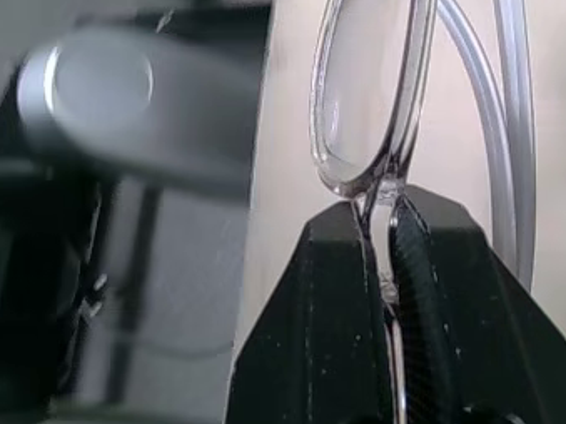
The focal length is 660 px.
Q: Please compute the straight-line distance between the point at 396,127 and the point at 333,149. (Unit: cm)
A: roughly 4.3 cm
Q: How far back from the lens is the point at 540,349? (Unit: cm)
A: roughly 6.5 cm
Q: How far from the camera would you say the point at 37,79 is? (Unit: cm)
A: roughly 38.8 cm
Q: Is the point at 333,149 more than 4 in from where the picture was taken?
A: yes
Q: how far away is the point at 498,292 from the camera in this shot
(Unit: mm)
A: roughly 69 mm
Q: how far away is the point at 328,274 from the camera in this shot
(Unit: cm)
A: roughly 7.4 cm
